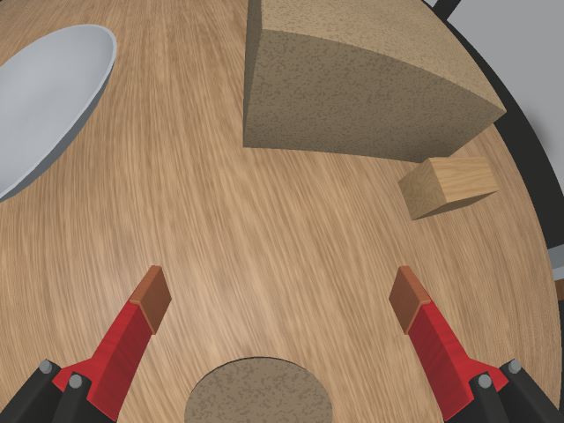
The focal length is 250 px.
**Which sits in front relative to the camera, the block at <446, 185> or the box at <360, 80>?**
The box, it seems.

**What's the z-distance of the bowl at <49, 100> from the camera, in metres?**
Roughly 0.138 m.

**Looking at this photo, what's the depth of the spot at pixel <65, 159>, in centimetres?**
Around 13.1 cm.

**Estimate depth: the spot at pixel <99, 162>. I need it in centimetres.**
That's 13.7 cm.

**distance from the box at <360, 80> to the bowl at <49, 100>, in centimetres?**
roughly 25.0 cm

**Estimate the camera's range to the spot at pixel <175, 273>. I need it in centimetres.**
Estimated at 12.7 cm.

